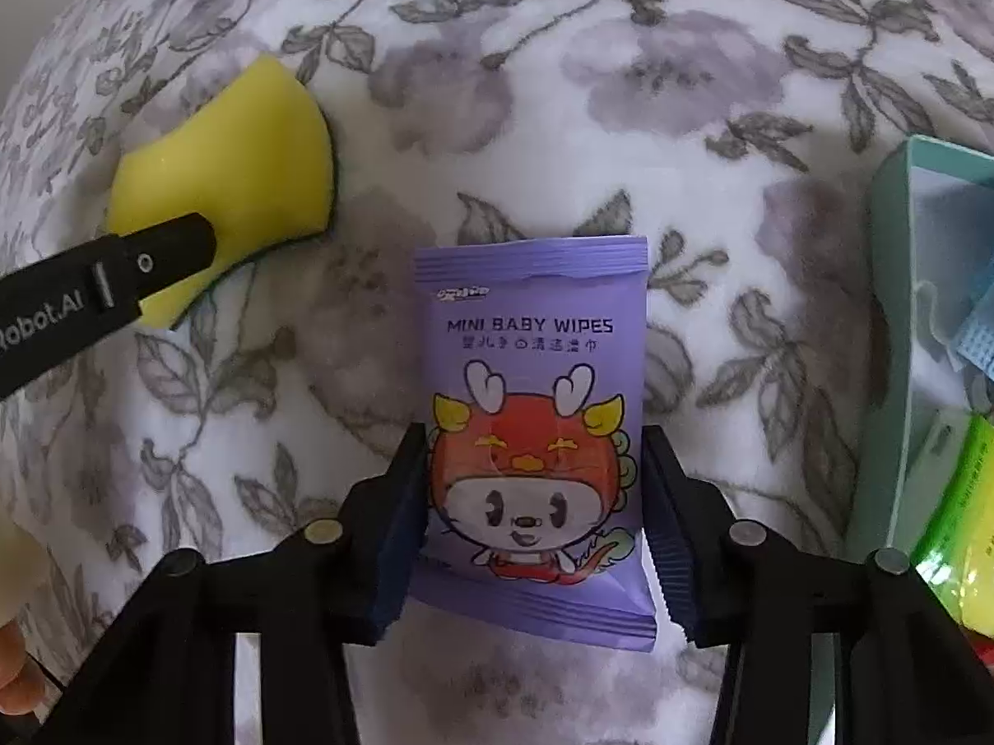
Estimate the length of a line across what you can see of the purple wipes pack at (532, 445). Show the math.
Real size ≈ 4.6 cm
Edges: (431, 447), (640, 443)
Apparent size = √((640 - 431)² + (447 - 443)²) = 209 px
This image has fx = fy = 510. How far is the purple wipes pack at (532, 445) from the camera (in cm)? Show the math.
Distance from the camera = focal length × real size / apparent size = 510 × 4.6 / 209 = 11.2 cm
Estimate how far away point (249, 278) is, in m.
0.161
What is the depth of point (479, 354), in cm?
11.0
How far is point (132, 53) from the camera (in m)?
0.241
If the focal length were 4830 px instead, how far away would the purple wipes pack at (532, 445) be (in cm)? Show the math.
Distance from the camera = focal length × real size / apparent size = 4830 × 4.6 / 209 = 106.3 cm
